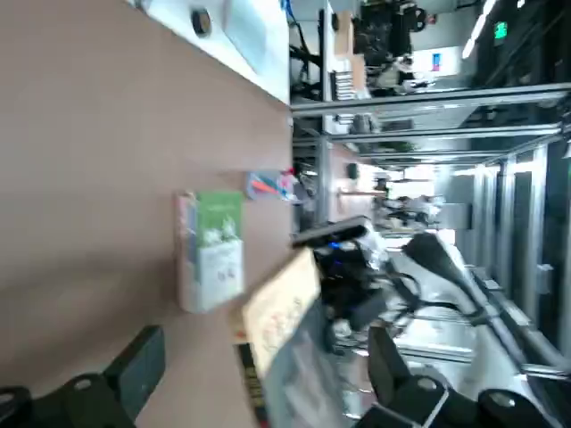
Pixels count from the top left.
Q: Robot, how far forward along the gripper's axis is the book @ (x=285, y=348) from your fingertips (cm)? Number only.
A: 13.6
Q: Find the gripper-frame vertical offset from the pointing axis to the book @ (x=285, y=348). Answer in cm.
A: down: 8.0
